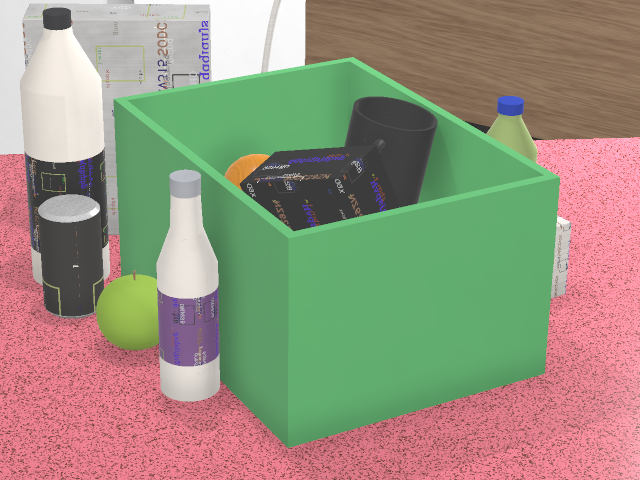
Input: Tell me if the can at (71, 255) is farther away than the spot at (588, 61). (yes/no)
Output: no
Input: is the bottle at (62, 127) closer than 100cm to the camera
(yes/no)
Output: no
Input: I'd like the distance from the camera to the box at (321, 185). No need to be exact.
Output: 165cm
Input: please estimate depth for the spot at (21, 190)
No need to be exact.
Output: 212cm
